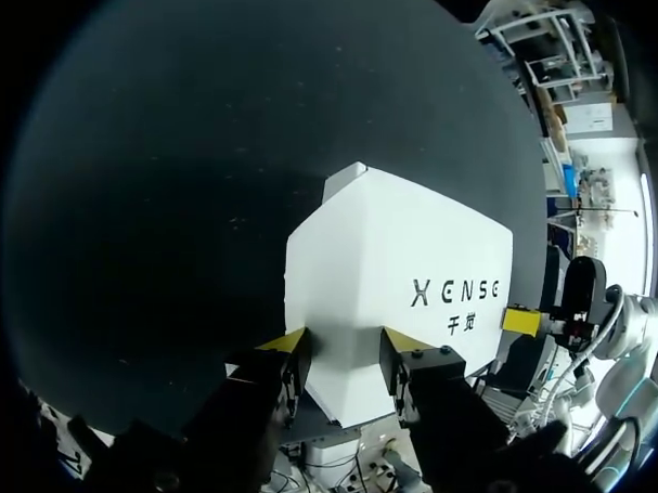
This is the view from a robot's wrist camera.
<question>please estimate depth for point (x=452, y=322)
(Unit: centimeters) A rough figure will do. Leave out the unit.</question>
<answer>14</answer>
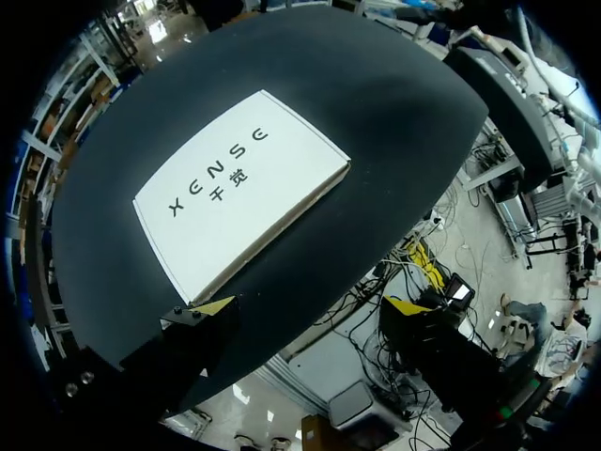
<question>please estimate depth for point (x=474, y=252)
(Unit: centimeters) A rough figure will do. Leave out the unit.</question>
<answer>99</answer>
